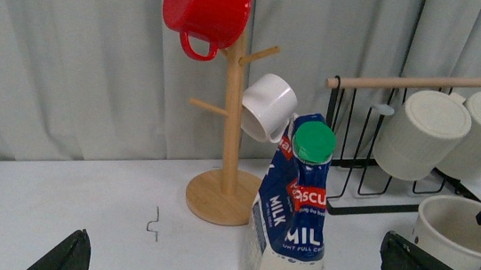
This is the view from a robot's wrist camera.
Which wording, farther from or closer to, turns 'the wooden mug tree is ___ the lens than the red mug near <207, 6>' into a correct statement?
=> Farther from
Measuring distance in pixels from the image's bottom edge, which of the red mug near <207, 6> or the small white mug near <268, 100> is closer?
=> The small white mug
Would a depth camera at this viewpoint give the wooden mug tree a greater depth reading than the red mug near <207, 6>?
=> Yes
